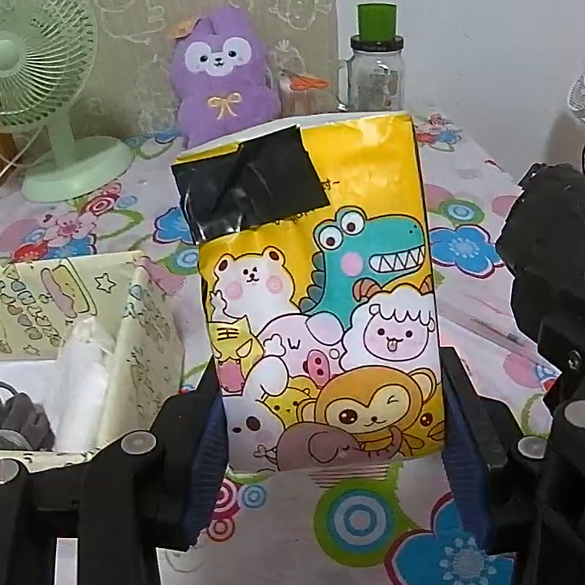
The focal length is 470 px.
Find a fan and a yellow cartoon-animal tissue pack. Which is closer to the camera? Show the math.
Fan: at (13, 29), depth ~ 38.6 cm
Yellow cartoon-animal tissue pack: at (317, 272), depth ~ 9.3 cm
Comparison: 9.3 < 38.6
Closer to the camera: yellow cartoon-animal tissue pack
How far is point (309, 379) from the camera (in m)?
0.093
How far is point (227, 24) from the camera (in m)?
0.618
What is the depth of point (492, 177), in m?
0.557
